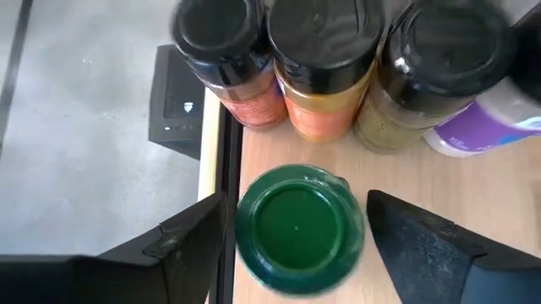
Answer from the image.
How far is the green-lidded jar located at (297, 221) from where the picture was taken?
Maybe 9 centimetres.
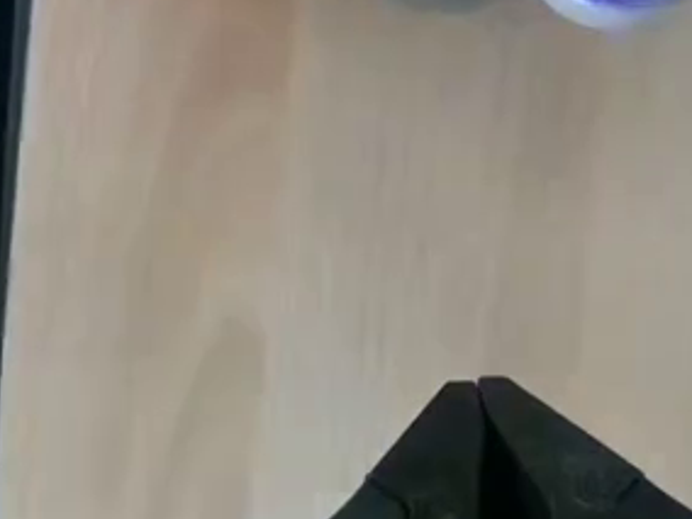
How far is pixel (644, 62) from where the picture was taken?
Maybe 20 centimetres.
